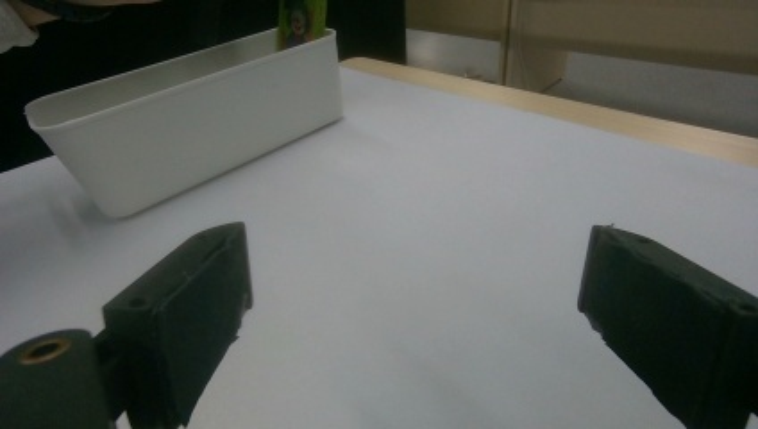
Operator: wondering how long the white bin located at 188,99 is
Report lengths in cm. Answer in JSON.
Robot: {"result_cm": 25.6}
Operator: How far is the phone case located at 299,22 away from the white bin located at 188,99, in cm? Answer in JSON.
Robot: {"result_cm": 15.4}
